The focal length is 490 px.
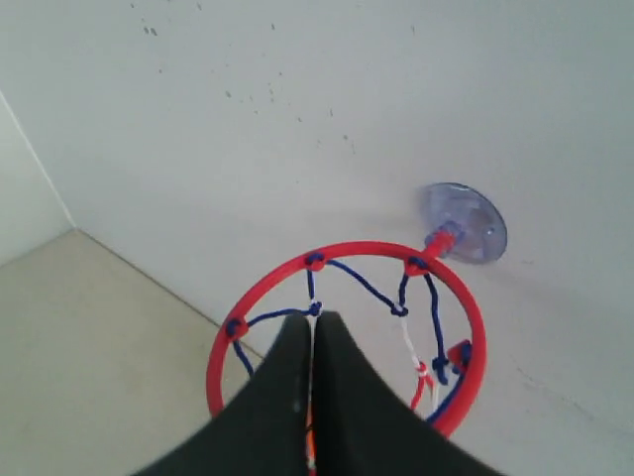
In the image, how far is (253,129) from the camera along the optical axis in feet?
0.897

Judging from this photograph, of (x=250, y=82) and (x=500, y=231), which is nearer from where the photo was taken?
(x=500, y=231)

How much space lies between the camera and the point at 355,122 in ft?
0.699

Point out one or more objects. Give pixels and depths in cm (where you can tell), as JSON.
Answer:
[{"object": "red-rimmed hoop", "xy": [475, 327]}, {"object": "bluish suction cup", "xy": [467, 223], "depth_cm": 19.5}]

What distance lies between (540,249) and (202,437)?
150mm

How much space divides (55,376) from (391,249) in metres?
0.464

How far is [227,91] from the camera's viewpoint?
0.273 metres

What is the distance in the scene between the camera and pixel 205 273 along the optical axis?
45.6 cm

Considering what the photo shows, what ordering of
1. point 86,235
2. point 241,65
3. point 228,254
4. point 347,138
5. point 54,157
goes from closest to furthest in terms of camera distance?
1. point 347,138
2. point 241,65
3. point 228,254
4. point 54,157
5. point 86,235

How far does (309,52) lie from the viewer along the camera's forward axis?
8.32 inches

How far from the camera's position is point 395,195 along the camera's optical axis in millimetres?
218

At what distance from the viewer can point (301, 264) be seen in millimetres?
213

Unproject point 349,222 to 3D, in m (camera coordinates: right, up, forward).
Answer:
(0.017, -0.002, 0.253)

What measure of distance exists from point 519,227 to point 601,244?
0.090 ft

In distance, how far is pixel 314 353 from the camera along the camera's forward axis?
0.097 metres

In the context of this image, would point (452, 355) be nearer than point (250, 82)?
Yes

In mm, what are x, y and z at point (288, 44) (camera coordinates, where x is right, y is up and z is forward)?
(-12, 77, 218)

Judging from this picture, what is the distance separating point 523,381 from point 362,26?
16.9 cm
